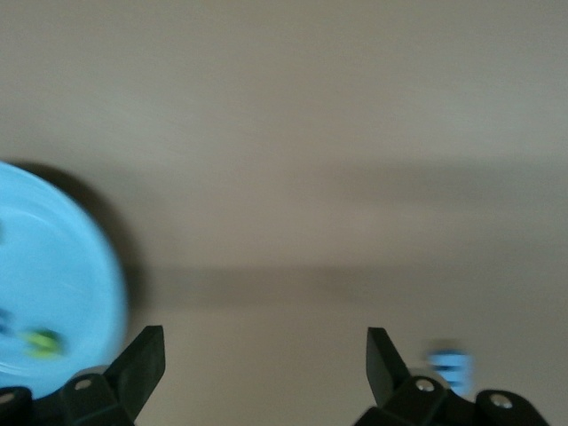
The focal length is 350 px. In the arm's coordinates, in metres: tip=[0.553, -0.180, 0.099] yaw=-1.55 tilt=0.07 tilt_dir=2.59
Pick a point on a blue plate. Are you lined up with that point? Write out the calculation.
Blue plate: pixel (62, 284)
Where the gripper would land: (279, 275)
Error right in the image ~ -0.174 m
Error up in the image ~ -0.004 m
Image right, in the arm's axes = (cos(yaw), sin(yaw)) = (cos(-1.55), sin(-1.55)) = (0.021, -1.000)
Image up, in the arm's axes = (-sin(yaw), cos(yaw)) = (1.000, 0.021)
Move = error right * image right + error up * image up = -0.174 * (0.021, -1.000) + (-0.004) * (1.000, 0.021) = (-0.008, 0.174) m
New position = tip + move = (0.553, -0.180) + (-0.008, 0.174) = (0.545, -0.006) m
Distance to move = sqrt((-0.008)**2 + 0.174**2) = 0.174 m
Lined up (within 0.02 m)? 0.174 >= 0.02, so no
